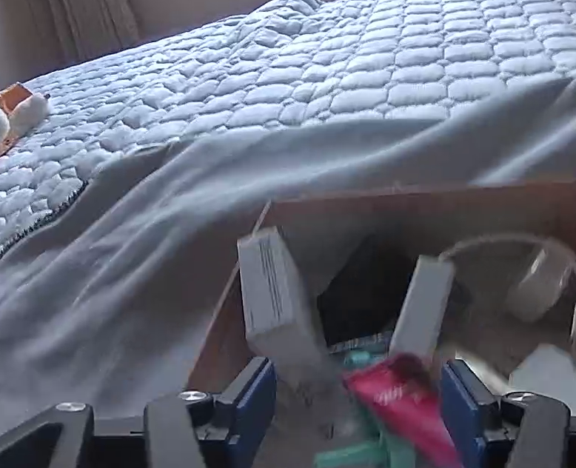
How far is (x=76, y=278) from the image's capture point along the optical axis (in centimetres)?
45.7

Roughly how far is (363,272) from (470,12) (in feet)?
2.482

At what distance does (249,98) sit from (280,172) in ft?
1.010

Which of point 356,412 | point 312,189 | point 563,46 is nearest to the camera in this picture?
point 356,412

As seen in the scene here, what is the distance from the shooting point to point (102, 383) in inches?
13.96

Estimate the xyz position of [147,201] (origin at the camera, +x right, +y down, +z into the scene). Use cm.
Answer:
(-13.3, -3.0, 50.9)

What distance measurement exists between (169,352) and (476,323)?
20.3 cm

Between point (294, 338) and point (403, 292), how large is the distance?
7.5cm

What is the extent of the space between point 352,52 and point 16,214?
55.6cm

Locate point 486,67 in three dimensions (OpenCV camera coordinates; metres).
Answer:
(0.250, -0.216, 0.651)

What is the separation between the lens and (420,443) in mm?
226

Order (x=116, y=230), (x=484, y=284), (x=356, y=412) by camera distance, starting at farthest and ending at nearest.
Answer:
(x=116, y=230) > (x=484, y=284) > (x=356, y=412)

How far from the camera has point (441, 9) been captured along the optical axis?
0.942m

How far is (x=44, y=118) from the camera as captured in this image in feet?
3.461

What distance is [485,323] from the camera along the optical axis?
284 millimetres

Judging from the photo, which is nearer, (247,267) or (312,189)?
(247,267)

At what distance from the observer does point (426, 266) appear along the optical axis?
0.287 meters

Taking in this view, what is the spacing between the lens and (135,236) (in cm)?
44.8

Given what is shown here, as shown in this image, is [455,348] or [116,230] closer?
[455,348]

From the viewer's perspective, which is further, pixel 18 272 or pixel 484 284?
pixel 18 272

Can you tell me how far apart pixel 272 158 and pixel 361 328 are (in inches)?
9.74

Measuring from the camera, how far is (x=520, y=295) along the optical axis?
28.4 cm

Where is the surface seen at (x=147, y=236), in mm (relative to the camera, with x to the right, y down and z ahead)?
(-114, 2, 437)
